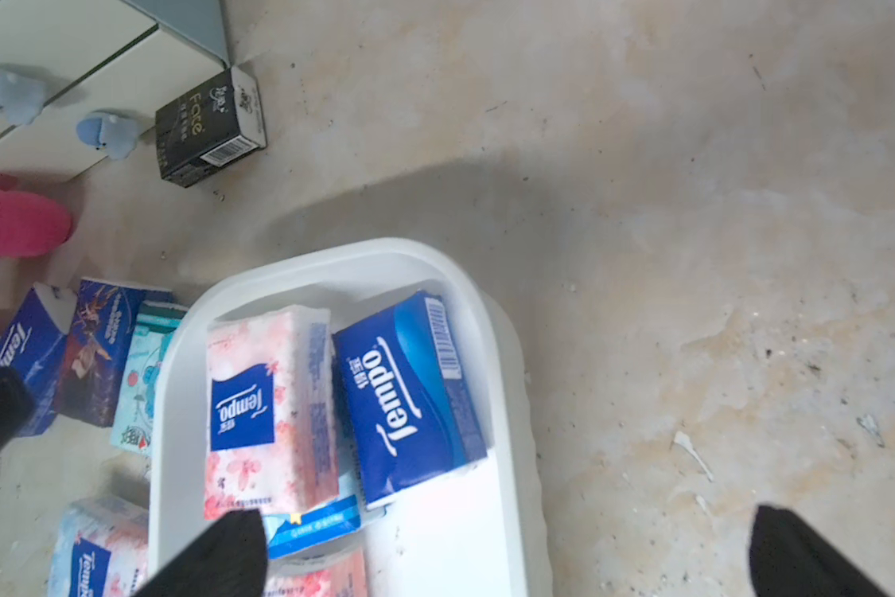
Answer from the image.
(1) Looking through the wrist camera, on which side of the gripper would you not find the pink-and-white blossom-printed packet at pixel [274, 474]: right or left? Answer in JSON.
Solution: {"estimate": "right"}
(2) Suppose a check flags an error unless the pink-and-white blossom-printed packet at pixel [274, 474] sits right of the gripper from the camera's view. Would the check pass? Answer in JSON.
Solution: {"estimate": "no"}
